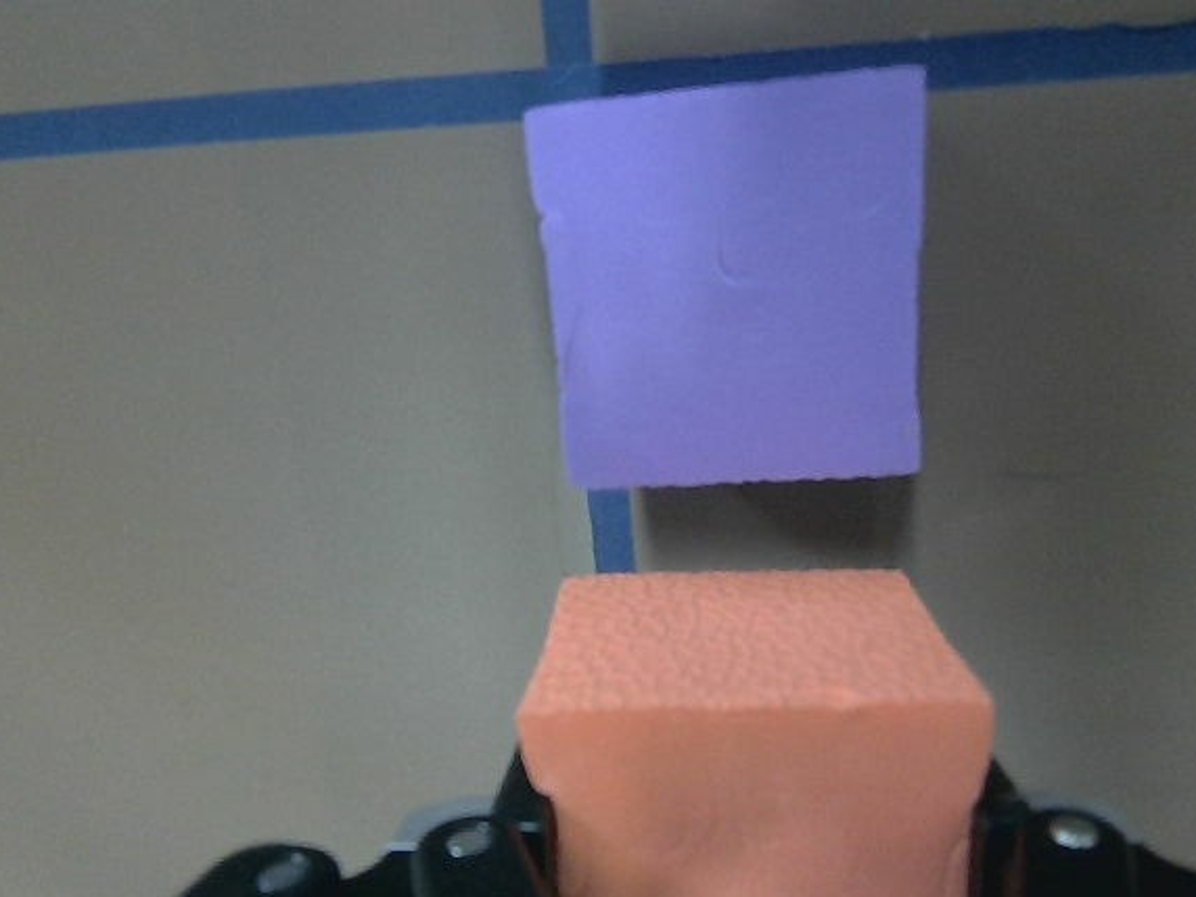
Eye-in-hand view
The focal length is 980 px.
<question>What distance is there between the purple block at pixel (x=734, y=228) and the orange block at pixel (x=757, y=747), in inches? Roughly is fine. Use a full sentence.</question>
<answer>Going straight from the purple block at pixel (x=734, y=228) to the orange block at pixel (x=757, y=747) covers 3 inches.</answer>
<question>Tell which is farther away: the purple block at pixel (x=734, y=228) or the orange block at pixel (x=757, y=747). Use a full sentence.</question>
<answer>When the purple block at pixel (x=734, y=228) and the orange block at pixel (x=757, y=747) are compared by camera distance, the farther is the purple block.</answer>
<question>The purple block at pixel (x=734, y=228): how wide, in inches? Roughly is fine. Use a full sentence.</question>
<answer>The purple block at pixel (x=734, y=228) is roughly 2 inches across.</answer>
